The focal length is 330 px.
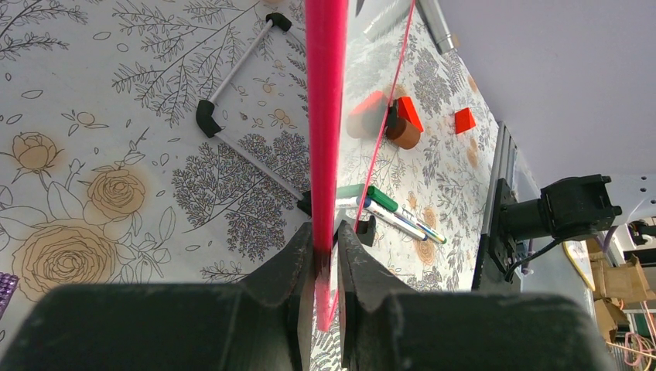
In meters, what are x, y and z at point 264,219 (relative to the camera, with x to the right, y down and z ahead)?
(-0.047, 0.022, 0.240)

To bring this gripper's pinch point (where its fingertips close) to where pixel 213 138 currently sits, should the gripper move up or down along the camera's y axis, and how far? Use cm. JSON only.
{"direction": "up", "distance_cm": 5.4}

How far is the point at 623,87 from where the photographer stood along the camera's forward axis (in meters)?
0.645

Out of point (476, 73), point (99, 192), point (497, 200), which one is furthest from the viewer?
point (476, 73)

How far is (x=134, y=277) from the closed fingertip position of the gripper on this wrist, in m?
0.107

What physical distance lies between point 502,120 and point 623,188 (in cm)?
37.1

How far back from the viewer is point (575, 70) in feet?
2.165

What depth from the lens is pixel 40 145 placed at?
0.528 feet

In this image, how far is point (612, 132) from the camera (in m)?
0.701

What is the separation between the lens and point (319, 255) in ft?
0.380

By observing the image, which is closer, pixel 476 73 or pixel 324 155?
pixel 324 155

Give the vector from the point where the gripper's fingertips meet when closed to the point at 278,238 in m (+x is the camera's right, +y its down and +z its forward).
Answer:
(-0.036, 0.017, 0.095)

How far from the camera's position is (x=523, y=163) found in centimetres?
79.9

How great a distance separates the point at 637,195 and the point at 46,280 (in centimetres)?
60.9

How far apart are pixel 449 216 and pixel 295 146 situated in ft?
0.865

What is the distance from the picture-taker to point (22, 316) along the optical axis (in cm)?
14.1

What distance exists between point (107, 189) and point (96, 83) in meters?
0.063

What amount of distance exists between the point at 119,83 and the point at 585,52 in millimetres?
785

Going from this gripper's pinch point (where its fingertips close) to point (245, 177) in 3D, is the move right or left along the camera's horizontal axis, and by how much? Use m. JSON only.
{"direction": "left", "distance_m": 0.058}

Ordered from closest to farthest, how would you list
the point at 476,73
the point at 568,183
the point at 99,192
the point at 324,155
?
the point at 324,155
the point at 99,192
the point at 568,183
the point at 476,73

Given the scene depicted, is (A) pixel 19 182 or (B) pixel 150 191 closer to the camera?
(A) pixel 19 182

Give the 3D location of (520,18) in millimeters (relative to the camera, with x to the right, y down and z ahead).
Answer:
(372, -333, 642)

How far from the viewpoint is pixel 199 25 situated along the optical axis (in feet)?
0.815

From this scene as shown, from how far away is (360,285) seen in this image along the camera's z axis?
0.261 ft

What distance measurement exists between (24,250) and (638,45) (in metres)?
0.878

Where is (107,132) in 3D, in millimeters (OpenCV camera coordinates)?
(-124, -32, 183)

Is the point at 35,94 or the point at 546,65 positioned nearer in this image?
the point at 35,94
